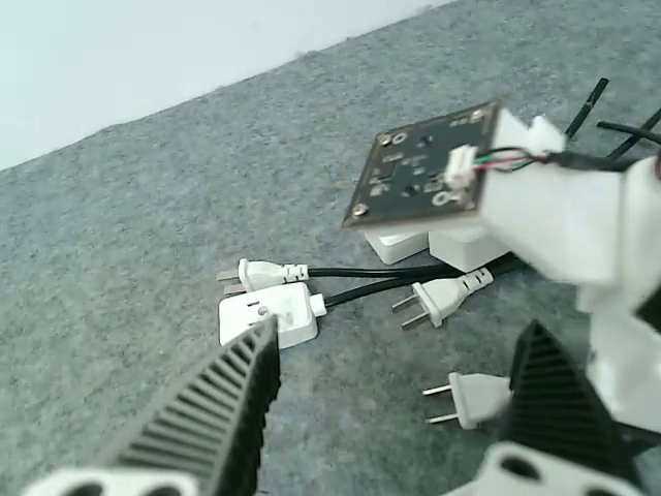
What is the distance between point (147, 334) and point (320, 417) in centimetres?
12.0

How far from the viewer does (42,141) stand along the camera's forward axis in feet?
1.36

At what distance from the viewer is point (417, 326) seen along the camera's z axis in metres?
0.24

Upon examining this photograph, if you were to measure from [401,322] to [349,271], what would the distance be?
0.140 ft

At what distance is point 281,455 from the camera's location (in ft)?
0.71

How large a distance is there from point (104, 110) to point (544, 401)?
0.43m

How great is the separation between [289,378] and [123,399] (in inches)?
3.69

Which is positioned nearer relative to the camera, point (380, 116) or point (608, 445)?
point (608, 445)

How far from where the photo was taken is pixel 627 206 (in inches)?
4.72

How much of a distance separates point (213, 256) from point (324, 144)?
0.12 metres

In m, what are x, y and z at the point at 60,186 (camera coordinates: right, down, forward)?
(-0.221, -0.051, 0.386)

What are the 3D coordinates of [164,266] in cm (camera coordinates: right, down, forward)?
(-10.7, 1.2, 30.6)

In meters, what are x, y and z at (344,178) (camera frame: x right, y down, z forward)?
(0.011, -0.048, 0.317)

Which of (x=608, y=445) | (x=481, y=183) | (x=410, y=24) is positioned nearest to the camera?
(x=608, y=445)

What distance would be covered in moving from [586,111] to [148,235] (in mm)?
303

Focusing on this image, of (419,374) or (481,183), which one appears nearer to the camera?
(481,183)

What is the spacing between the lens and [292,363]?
0.24 metres

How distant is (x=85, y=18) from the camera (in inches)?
14.27

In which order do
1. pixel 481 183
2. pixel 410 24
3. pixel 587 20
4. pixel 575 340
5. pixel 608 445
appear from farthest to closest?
pixel 410 24 → pixel 587 20 → pixel 575 340 → pixel 481 183 → pixel 608 445

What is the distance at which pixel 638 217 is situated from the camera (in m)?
0.12

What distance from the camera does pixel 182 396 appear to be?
93 millimetres

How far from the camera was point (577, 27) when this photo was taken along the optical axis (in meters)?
0.36
